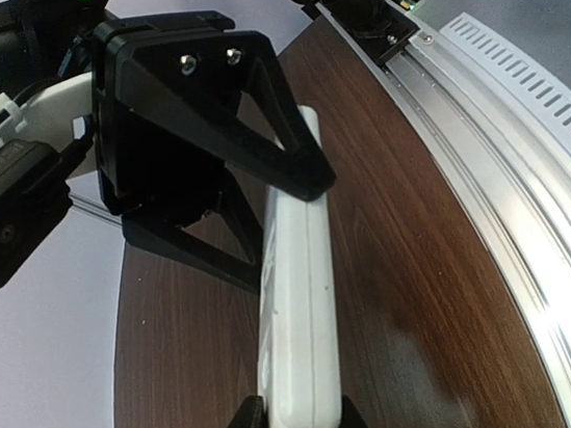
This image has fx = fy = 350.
(1) Work out how far the spot at pixel (43, 272) is from the camera's viewpoint.
Solution: about 0.656m
(2) Work out how far the spot at pixel (1, 327) is from the camera's viewpoint.
Solution: about 0.520m
(3) Work out how far the spot at pixel (19, 89) is from the camera's viewpoint.
Solution: about 0.138m
(4) Work out how far the spot at pixel (438, 223) is from the camera's viewpoint.
Solution: about 0.253m
(5) Work out how far the spot at pixel (393, 249) is from the camera's viewpoint.
Solution: about 0.275m
(6) Work out how far the spot at pixel (508, 145) is from the camera's viewpoint.
Solution: about 0.227m
(7) The spot at pixel (525, 124) is how far from the camera?
Solution: about 0.221m
(8) Any idea how far the spot at pixel (525, 124) is from the spot at pixel (1, 327)?
Solution: about 0.868m
